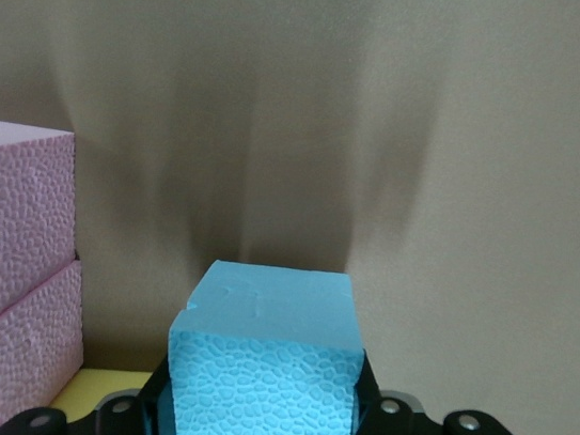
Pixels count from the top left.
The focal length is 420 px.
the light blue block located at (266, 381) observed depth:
12.2 centimeters.
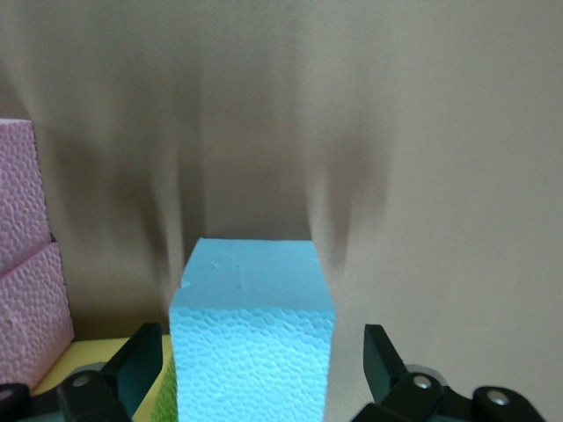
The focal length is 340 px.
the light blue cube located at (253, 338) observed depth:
12.1 centimeters.
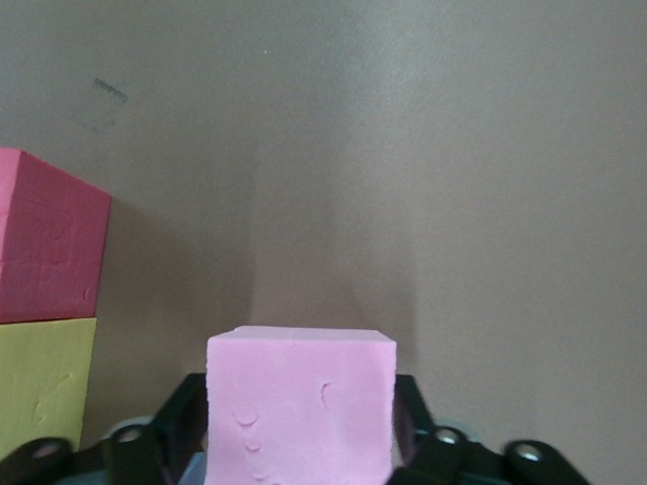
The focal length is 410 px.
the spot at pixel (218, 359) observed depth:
13.1 centimeters.
